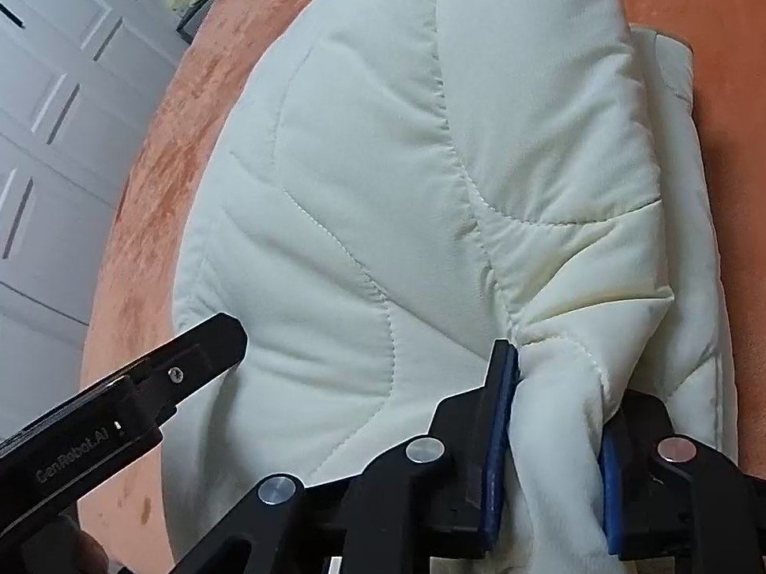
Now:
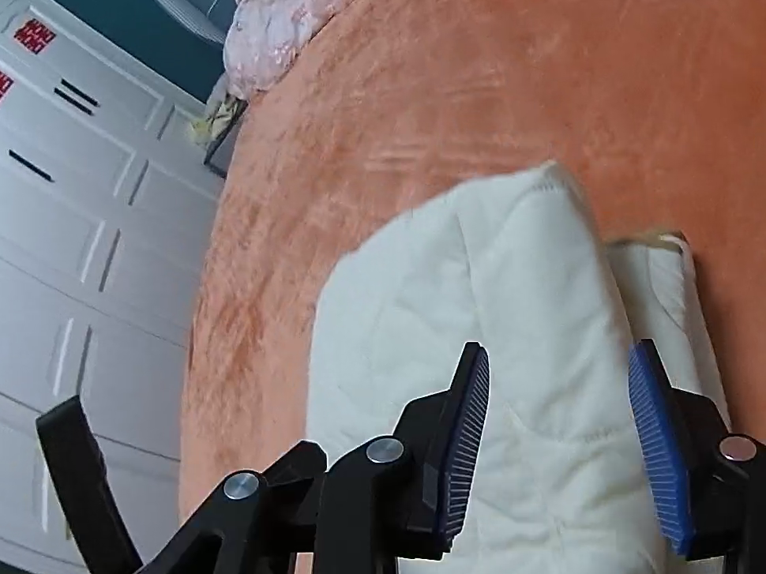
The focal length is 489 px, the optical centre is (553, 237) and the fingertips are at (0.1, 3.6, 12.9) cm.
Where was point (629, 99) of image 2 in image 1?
out of view
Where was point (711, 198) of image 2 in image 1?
[713, 42]
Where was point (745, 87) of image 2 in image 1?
out of view
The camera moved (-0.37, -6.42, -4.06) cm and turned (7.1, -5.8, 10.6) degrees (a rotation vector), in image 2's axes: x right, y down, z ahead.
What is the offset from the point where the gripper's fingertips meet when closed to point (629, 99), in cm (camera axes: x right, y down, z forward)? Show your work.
Same point in image 1: out of view, so can't triangulate
Depth ≈ 35.2 cm
Right of the camera ≈ 5.7 cm
Down from the camera ≈ -10.3 cm
Offset = (right, down, depth) - fingertips = (5.7, -10.3, 35.2) - (0.1, 3.6, 12.9) = (5.6, -13.9, 22.3) cm
Would closing now pinch that exact spot? no
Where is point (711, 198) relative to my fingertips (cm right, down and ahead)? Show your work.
Same point in image 1: (713, 42)
Lens distortion: too large to triangulate
Depth ≈ 26.8 cm
Right of the camera ≈ 9.1 cm
Down from the camera ≈ -2.2 cm
Offset = (right, down, depth) - fingertips = (9.1, -2.2, 26.8) - (0.1, 3.6, 12.9) = (9.0, -5.8, 13.9) cm
Would closing now pinch that exact spot? no
